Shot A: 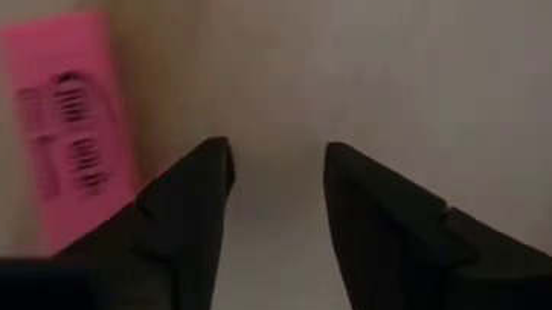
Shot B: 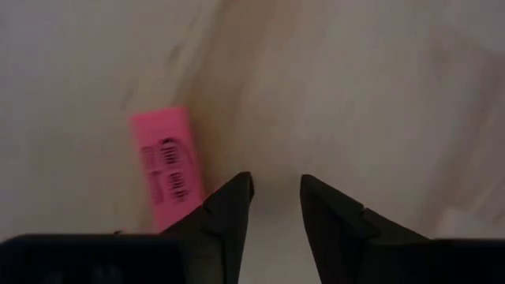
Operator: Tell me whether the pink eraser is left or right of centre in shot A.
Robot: Left.
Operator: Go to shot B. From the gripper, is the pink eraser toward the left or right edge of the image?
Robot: Left.
